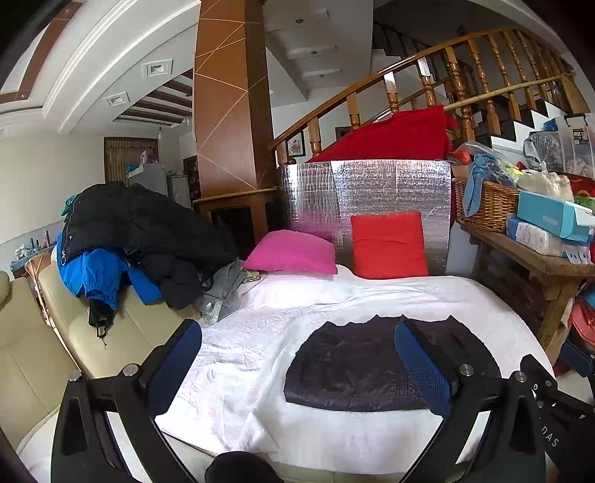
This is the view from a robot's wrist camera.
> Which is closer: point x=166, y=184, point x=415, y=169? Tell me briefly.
Of point x=166, y=184 and point x=415, y=169, the one in front from the camera's view is point x=415, y=169.
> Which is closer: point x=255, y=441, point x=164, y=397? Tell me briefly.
Of point x=255, y=441 and point x=164, y=397, the one in front from the camera's view is point x=164, y=397.
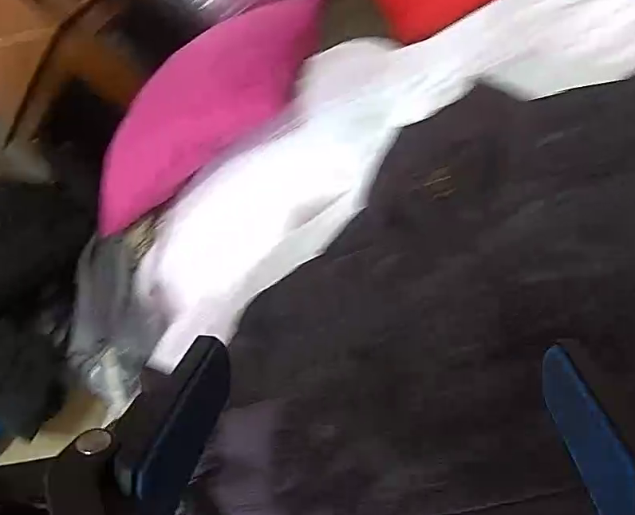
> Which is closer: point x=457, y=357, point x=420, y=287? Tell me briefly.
Of point x=457, y=357 and point x=420, y=287, the one in front from the camera's view is point x=457, y=357.
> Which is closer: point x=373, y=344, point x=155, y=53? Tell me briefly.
Of point x=373, y=344 and point x=155, y=53, the one in front from the camera's view is point x=373, y=344.
